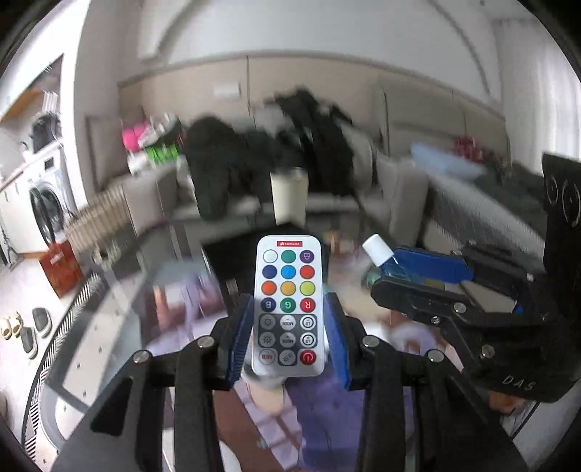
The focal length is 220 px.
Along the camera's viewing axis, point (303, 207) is 510 millimeters out.
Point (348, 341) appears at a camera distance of 80 millimeters.
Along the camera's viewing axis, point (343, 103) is 1296 millimeters out.
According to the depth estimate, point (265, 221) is 592 millimeters from the camera.
